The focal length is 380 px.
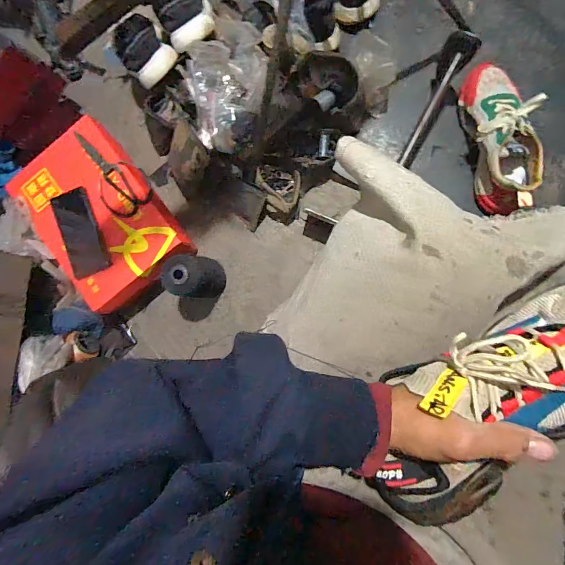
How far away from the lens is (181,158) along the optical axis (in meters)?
0.70

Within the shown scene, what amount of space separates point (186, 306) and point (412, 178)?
554 millimetres

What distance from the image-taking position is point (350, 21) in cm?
73.2

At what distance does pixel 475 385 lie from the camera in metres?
0.28

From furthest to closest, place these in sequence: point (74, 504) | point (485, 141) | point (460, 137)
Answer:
point (460, 137)
point (485, 141)
point (74, 504)

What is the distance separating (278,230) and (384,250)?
1.485 ft

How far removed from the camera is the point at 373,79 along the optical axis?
28.66 inches

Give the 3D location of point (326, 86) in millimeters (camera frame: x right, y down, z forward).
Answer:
(83, -367, 703)

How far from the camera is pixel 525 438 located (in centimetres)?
26.4

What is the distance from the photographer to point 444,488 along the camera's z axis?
308mm

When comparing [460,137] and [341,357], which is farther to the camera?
[460,137]

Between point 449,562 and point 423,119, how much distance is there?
0.65m

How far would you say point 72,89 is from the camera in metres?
0.80

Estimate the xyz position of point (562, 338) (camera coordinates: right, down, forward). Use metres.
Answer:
(0.216, 0.043, 0.289)

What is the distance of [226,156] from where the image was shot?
2.340ft

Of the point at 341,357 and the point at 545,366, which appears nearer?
the point at 545,366

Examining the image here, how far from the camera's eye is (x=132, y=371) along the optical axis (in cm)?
26.9

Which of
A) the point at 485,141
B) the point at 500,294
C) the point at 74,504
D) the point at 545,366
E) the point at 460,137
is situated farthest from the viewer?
the point at 460,137

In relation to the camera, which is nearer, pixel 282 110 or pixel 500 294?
pixel 500 294

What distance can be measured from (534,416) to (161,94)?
0.76 meters

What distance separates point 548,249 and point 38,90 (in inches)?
35.22

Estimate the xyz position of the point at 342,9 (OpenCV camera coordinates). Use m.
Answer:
(0.115, -0.522, 0.718)

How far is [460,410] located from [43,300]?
72.7 cm
